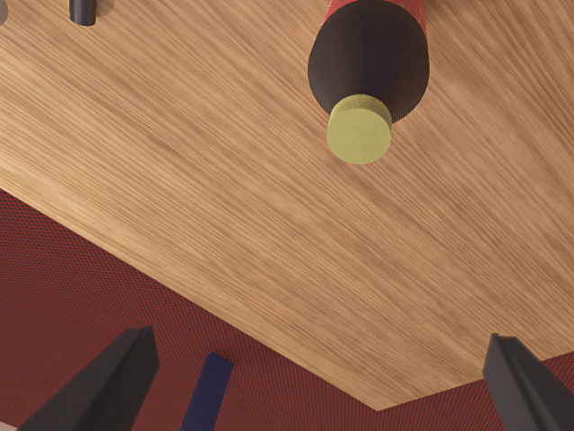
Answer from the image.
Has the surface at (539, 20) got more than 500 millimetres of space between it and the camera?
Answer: No.
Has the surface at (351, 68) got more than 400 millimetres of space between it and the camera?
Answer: No.
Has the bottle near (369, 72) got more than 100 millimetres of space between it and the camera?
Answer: Yes.
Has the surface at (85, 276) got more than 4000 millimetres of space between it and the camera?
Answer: No.
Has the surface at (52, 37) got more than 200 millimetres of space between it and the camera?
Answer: Yes.
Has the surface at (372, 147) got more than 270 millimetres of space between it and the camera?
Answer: No.
